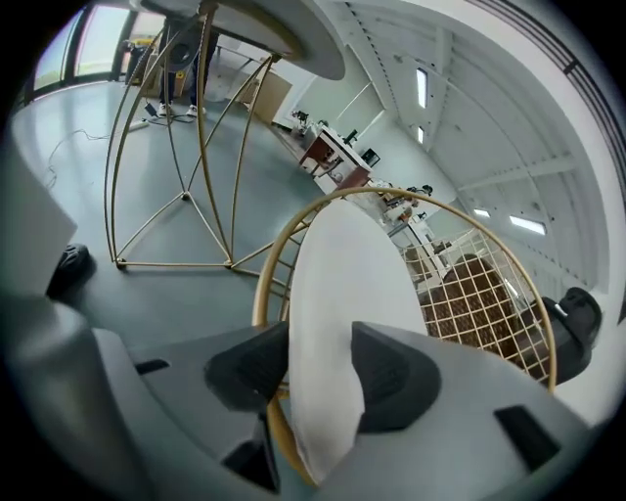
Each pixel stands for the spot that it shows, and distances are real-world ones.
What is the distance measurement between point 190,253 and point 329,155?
5.500 ft

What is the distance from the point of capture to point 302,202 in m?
1.234

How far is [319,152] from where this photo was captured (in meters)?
1.508

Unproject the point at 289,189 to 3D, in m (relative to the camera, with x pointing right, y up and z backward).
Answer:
(-0.239, 0.516, -1.221)

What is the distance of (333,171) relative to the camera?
63.92 inches

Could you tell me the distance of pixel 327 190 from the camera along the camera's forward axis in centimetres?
162.3

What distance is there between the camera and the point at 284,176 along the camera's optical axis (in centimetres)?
128.3

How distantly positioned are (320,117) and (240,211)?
418.4 cm

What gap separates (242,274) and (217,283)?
0.377ft

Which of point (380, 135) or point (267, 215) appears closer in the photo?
point (267, 215)

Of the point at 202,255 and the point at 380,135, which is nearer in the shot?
the point at 202,255

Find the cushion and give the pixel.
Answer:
(342, 293)

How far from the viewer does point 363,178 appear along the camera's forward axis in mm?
1494

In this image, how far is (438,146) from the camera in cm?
334.3

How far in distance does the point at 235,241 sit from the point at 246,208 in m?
0.256

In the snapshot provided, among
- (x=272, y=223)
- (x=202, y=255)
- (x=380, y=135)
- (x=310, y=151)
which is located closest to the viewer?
(x=202, y=255)

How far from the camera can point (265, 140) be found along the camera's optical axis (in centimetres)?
149.1

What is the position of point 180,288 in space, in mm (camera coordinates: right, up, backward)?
(-524, -152, -440)
